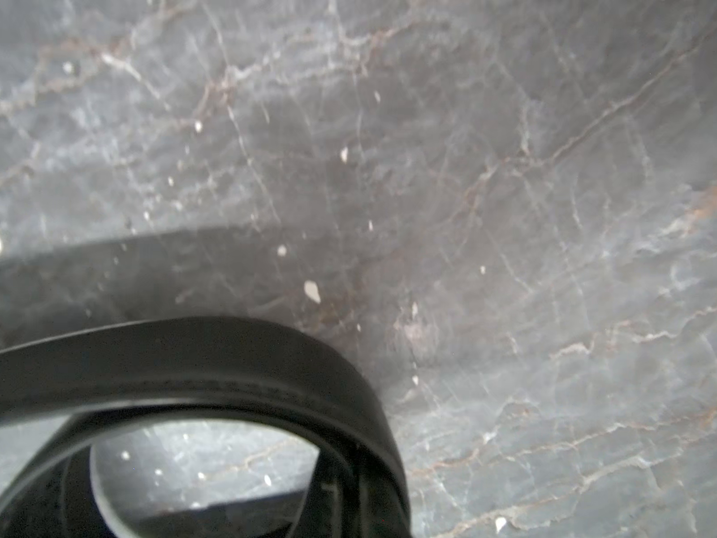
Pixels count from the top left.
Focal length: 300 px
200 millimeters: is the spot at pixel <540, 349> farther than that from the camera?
no
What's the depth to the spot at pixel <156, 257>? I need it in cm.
I'd estimate 8.4 centimeters.
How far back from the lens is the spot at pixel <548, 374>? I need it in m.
0.111 meters from the camera.
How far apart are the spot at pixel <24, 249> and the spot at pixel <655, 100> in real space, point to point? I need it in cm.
approx 18.0 centimeters
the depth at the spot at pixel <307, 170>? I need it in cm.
I'd say 8.2 centimeters.
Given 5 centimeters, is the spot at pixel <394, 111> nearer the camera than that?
no
